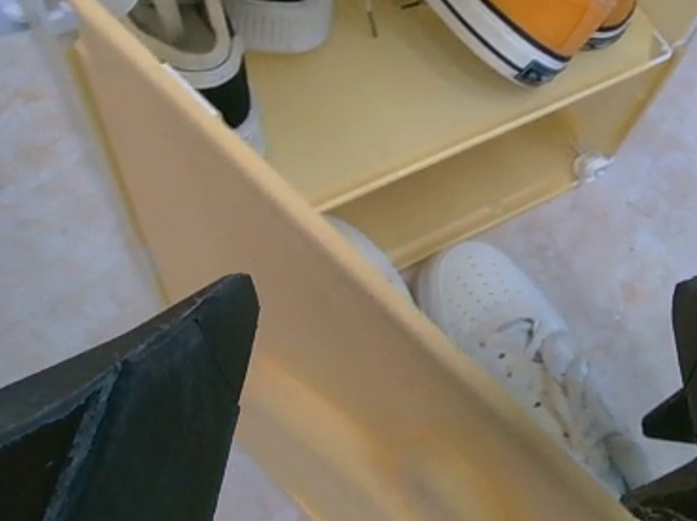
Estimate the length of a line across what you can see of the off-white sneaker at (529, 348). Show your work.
Physical span: about 18.7 cm
Opposite edges: (436, 256), (645, 464)
Span in the image = sqrt((645 - 436)^2 + (464 - 256)^2) = 295 px
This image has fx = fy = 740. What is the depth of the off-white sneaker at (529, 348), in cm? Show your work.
Distance from the camera = focal length * physical span / span in the image = 740 * 18.7 / 295 = 46.9 cm
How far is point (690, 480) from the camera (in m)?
0.320
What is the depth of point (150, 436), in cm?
10.4
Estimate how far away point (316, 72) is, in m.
0.431
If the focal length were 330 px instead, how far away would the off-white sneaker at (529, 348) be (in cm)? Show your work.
Distance from the camera = focal length * physical span / span in the image = 330 * 18.7 / 295 = 20.9 cm
